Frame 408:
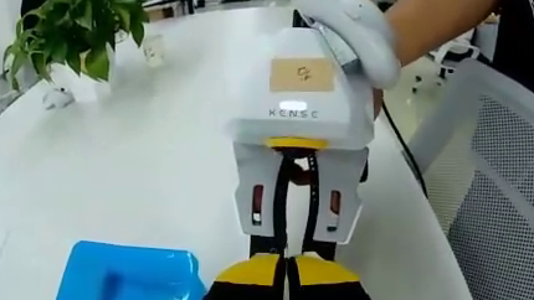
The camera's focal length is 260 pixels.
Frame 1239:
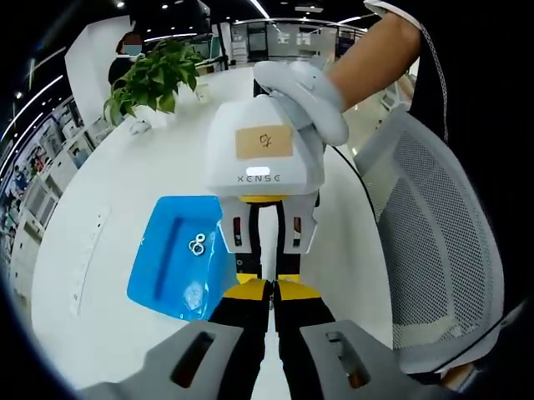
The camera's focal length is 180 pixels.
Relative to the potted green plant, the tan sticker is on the right in the image.
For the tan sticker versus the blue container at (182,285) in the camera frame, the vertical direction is up.
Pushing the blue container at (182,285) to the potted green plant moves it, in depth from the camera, farther
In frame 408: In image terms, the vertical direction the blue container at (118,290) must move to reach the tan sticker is up.
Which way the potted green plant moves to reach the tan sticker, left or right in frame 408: right.
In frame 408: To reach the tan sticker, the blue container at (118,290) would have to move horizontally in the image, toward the right.
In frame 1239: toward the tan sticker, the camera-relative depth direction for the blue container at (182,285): closer
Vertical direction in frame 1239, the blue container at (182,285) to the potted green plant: up.
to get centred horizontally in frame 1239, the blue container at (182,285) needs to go right.
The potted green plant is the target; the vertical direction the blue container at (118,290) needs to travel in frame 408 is up.
